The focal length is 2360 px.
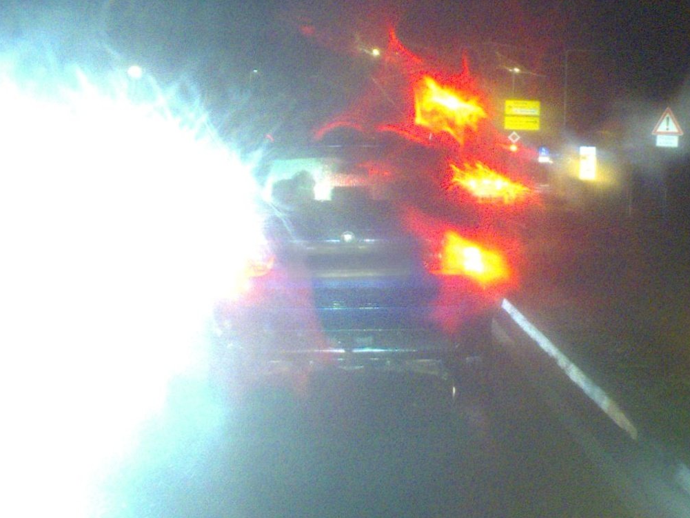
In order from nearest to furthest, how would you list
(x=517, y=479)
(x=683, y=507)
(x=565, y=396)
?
(x=683, y=507), (x=517, y=479), (x=565, y=396)

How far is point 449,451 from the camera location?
44.4ft

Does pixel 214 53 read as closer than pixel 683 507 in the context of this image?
No

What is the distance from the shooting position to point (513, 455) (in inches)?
508

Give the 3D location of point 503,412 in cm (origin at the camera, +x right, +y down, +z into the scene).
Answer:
(93, 89, 1379)

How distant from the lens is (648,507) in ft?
35.0

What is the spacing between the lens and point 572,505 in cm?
1071

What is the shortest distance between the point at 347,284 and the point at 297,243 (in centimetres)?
37

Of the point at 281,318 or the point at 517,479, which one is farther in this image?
the point at 281,318

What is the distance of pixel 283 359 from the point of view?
13.8m

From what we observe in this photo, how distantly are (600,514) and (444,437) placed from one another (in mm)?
2929

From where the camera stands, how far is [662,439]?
12159 millimetres

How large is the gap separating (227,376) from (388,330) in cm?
98

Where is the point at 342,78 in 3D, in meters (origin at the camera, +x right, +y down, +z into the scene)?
(-0.02, -1.04, 13.68)

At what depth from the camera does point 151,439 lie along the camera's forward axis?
13491mm

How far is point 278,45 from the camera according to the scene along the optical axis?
45.1 ft

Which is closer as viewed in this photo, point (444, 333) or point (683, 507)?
point (683, 507)

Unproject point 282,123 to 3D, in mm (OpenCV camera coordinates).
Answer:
(-369, -790, 13805)

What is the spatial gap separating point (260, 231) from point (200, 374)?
35.7 inches

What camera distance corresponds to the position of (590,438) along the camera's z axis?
13.5 m

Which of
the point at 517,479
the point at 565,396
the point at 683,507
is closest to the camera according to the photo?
the point at 683,507

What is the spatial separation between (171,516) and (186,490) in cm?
117

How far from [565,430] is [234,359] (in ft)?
6.47
